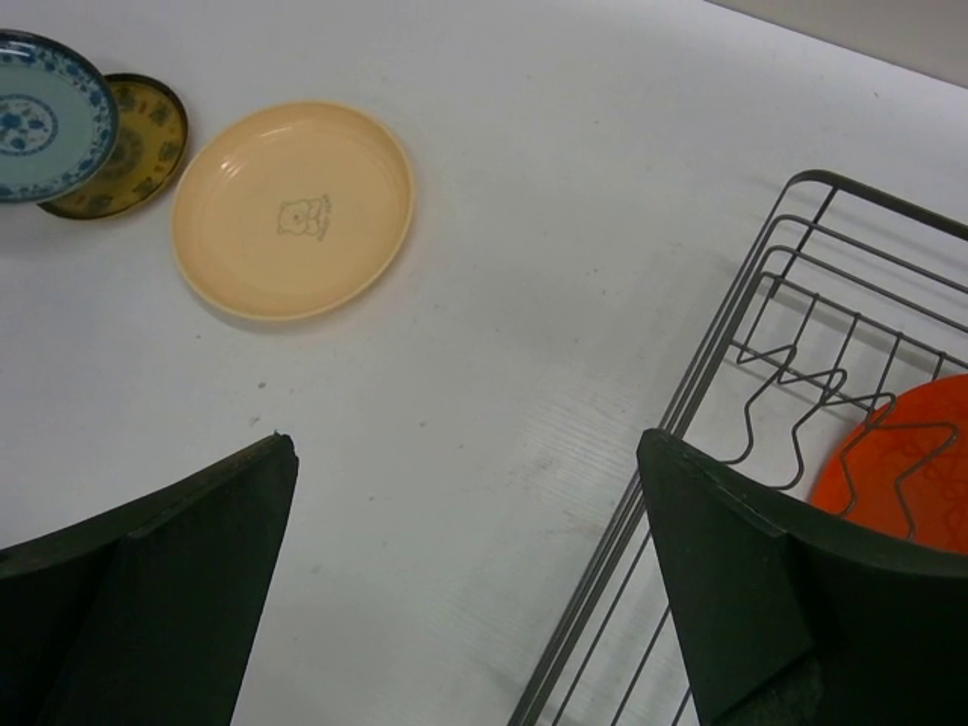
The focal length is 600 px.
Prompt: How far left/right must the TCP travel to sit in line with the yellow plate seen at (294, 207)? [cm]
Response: 15.2 cm left.

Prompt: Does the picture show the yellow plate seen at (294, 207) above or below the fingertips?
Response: Above.

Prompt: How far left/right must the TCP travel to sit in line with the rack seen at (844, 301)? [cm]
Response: 27.1 cm right.

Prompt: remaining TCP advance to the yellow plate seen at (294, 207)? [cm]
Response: 33.6 cm.

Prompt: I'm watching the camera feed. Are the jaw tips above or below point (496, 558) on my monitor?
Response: Above.

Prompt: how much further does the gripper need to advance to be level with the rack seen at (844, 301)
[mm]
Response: 237 mm.

